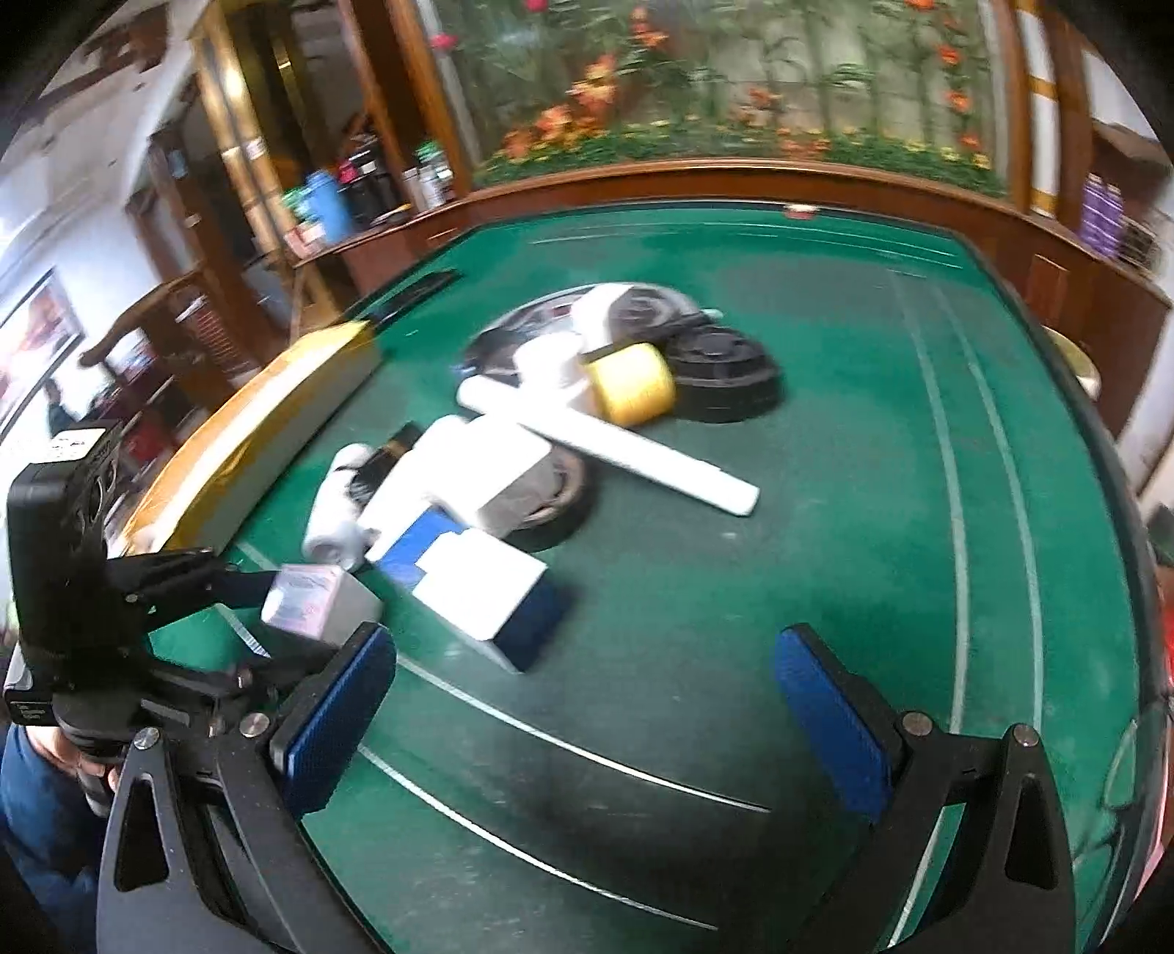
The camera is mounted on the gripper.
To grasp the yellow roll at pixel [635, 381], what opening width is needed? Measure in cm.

4.3

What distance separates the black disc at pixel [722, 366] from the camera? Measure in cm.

22.5

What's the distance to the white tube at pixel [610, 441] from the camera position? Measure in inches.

7.8

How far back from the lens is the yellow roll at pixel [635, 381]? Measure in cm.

22.3

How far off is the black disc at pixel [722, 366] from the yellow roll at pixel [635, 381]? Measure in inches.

1.9

